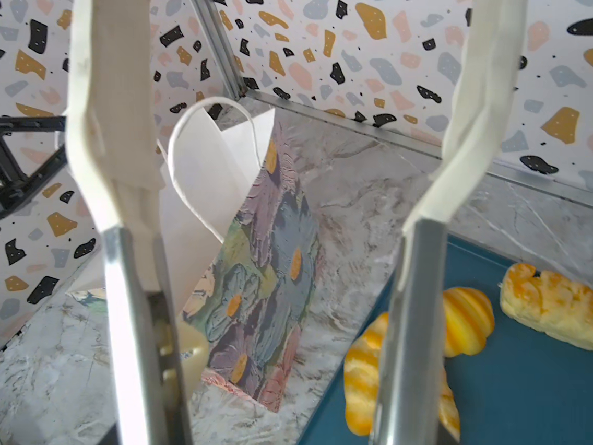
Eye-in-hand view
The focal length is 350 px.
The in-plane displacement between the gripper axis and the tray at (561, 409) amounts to 0.287 m to the right and 0.249 m down.
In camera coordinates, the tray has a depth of 0.356 m.
